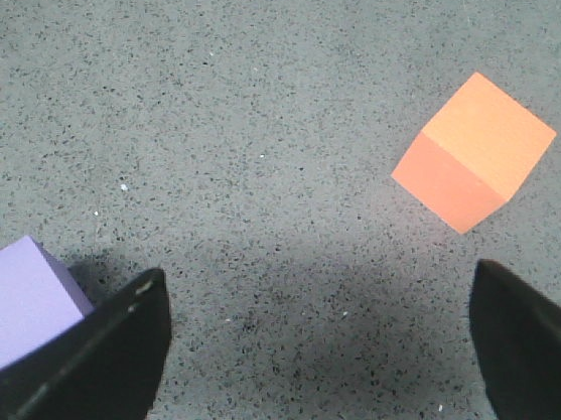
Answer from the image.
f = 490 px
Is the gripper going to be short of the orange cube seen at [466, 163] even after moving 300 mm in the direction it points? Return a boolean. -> False
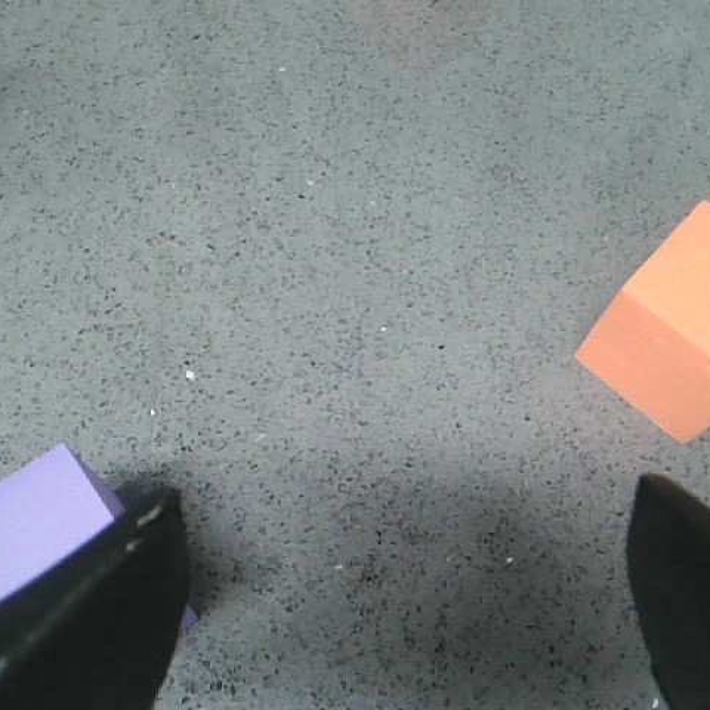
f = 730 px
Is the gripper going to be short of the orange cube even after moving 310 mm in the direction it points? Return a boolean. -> False
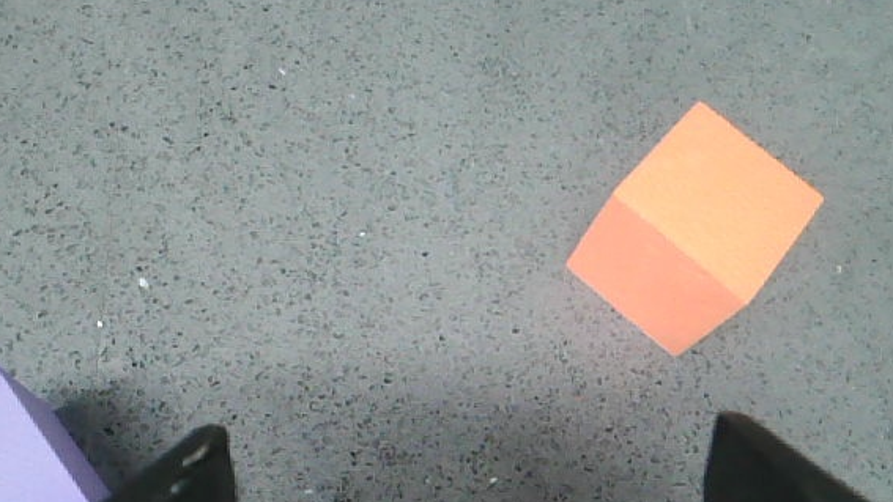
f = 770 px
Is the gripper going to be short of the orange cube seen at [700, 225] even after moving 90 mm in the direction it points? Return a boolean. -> True
